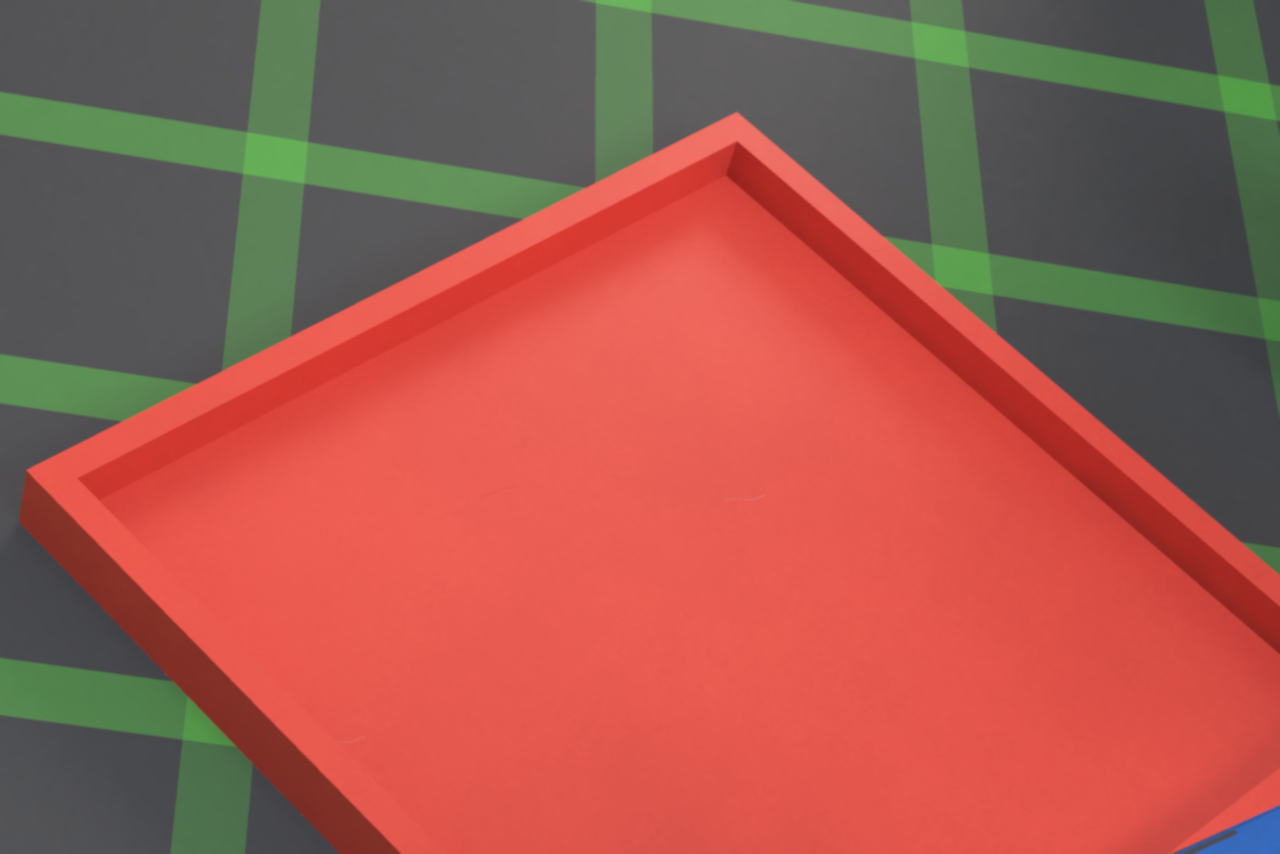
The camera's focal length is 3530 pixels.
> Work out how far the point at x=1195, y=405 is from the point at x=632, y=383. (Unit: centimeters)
8.9
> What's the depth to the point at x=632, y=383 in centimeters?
50.4
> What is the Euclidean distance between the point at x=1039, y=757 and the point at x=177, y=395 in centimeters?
12.5
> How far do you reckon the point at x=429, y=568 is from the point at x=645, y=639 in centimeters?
3.0
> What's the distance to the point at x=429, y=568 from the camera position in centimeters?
47.2
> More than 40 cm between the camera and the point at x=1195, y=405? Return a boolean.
True
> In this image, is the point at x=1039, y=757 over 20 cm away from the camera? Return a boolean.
True
